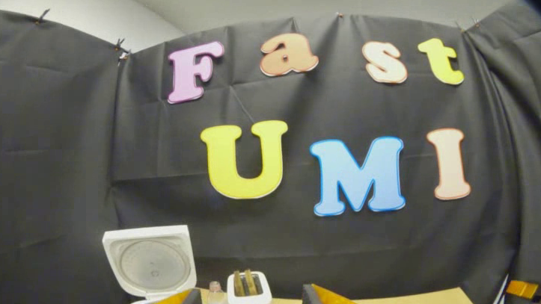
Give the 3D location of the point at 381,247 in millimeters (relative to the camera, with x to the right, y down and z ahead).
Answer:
(475, 433, 843)

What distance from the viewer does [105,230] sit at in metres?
0.93

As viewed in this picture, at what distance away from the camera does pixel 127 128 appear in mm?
1125

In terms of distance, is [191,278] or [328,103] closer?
[191,278]

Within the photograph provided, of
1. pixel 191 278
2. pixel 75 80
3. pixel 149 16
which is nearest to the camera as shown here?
pixel 191 278

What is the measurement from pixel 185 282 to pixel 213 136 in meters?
0.68

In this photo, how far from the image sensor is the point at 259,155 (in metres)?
0.98

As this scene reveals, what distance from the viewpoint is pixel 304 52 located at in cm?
100.1

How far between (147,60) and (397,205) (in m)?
1.56

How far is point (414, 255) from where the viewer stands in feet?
2.65

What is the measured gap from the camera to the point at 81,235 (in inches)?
30.34

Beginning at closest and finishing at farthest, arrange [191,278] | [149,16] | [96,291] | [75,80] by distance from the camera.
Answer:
[191,278], [96,291], [75,80], [149,16]

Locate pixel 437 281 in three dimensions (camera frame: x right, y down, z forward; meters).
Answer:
(0.819, 0.653, 0.765)

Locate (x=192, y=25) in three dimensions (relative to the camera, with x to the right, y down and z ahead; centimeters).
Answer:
(-98.5, -197.2, 268.0)

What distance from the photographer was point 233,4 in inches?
91.20

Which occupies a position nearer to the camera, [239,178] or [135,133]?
[239,178]

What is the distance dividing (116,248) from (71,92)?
0.93m

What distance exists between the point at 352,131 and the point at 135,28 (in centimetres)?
243.1

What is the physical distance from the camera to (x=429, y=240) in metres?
0.80

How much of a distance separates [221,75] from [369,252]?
1.11m

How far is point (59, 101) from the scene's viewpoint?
0.78m

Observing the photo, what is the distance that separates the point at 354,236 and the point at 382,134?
0.48 meters

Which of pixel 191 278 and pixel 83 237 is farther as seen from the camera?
pixel 83 237
